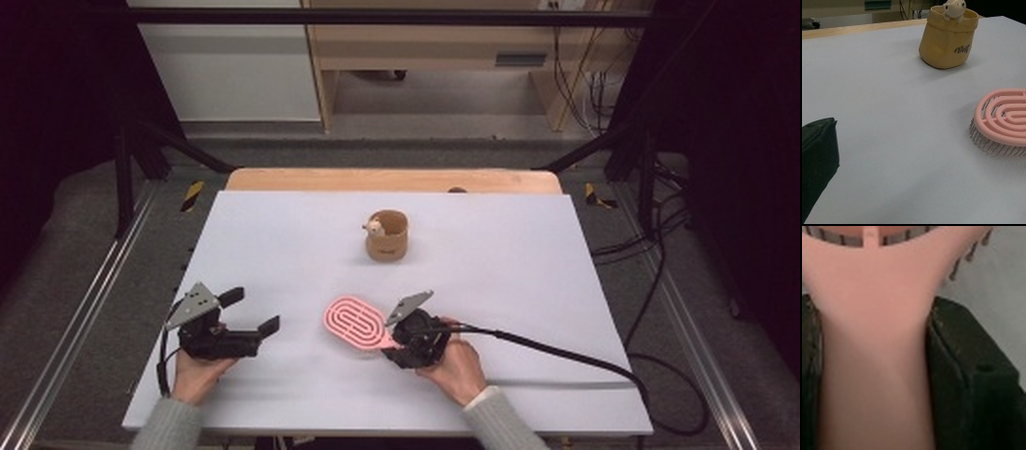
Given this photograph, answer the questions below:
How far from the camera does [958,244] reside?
0.270 feet

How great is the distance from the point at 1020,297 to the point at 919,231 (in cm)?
3.5

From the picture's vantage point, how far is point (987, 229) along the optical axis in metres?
0.08

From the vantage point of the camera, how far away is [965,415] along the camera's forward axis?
71mm

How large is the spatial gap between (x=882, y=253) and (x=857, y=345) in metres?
0.02

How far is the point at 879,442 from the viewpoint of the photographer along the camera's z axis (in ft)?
0.25

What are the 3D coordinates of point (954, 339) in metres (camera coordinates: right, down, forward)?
(0.006, 0.000, 0.078)

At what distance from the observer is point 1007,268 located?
0.398ft

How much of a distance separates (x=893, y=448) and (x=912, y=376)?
12 mm

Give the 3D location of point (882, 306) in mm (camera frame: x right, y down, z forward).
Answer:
(-6, -5, 80)

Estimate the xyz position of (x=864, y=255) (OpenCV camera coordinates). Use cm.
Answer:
(-0.9, -1.4, 8.1)

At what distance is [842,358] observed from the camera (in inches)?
3.04

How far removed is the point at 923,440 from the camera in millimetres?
78

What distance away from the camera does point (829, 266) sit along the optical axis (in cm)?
8.0

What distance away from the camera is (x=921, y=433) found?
0.08m
